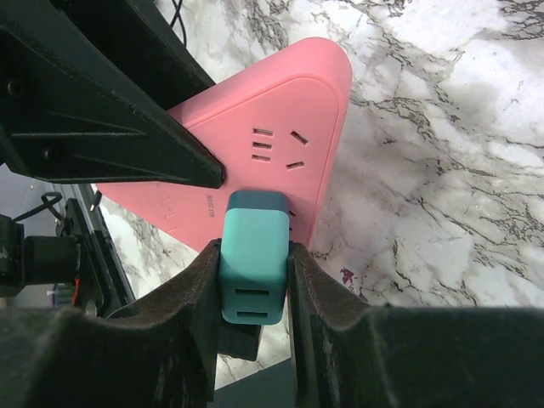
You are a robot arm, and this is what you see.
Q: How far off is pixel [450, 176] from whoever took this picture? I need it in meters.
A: Roughly 0.176 m.
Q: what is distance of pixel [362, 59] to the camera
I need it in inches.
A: Looks like 8.6 in.
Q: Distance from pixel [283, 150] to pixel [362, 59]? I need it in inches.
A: Just about 5.0 in.
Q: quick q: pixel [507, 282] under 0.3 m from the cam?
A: Yes.
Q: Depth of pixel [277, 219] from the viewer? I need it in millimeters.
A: Somewhere near 133 mm.
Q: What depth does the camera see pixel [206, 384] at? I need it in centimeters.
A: Somewhere near 10.3 cm.
